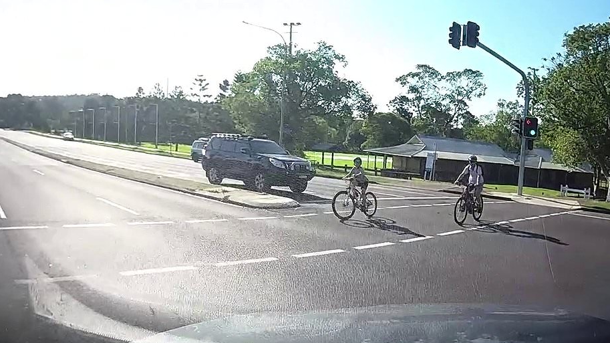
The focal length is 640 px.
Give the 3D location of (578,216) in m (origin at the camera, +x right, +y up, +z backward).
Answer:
(7.66, -1.27, -17.71)

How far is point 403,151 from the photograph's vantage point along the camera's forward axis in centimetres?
3256

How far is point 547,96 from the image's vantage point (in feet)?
69.5

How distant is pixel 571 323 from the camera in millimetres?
4091

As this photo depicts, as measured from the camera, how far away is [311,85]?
2000 centimetres

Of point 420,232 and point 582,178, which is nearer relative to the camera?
point 420,232

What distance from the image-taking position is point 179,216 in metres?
12.6

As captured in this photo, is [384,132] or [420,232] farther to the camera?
[384,132]

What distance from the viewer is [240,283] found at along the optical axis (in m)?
7.22

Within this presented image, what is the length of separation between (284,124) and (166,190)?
15.6 ft

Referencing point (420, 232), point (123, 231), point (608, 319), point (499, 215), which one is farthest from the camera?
point (499, 215)

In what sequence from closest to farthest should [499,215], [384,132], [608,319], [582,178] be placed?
[608,319], [499,215], [384,132], [582,178]

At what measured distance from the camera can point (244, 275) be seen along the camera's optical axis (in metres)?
7.70

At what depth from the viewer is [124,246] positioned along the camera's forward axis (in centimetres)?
926

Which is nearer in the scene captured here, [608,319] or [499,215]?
[608,319]

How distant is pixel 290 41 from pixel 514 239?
9.51 m

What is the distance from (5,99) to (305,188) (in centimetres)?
838

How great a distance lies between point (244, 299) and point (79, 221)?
229 inches

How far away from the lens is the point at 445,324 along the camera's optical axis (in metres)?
4.16

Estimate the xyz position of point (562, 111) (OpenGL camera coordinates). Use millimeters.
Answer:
(8332, 1948, -20561)

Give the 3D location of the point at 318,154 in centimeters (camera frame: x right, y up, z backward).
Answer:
(56, 70, -2676)

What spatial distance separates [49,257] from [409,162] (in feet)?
91.2

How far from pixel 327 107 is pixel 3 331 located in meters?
16.1
